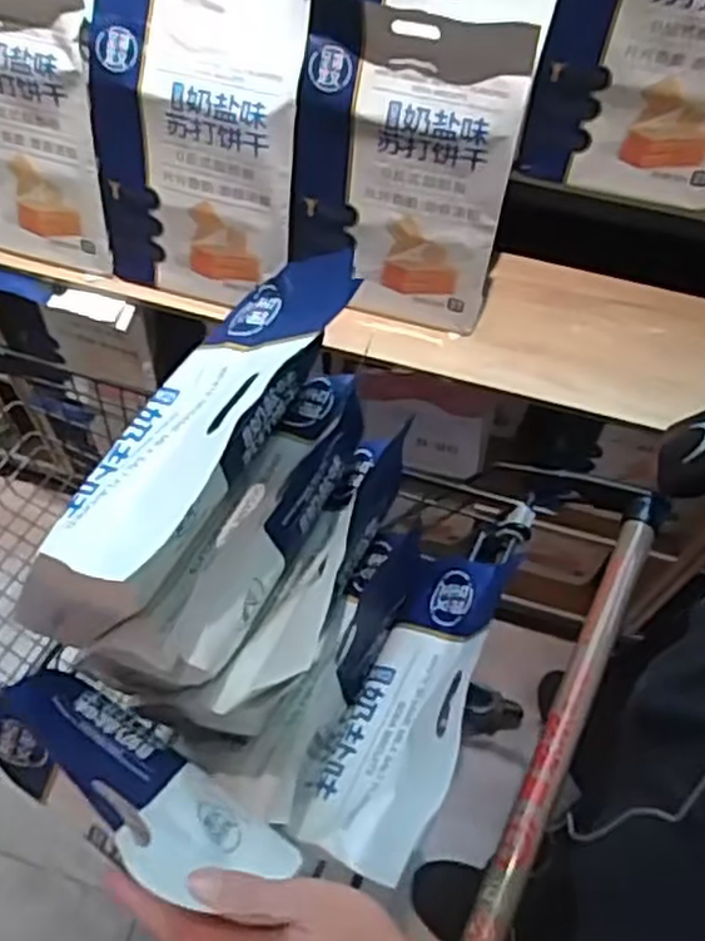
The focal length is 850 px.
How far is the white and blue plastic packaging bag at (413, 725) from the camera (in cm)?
57.6
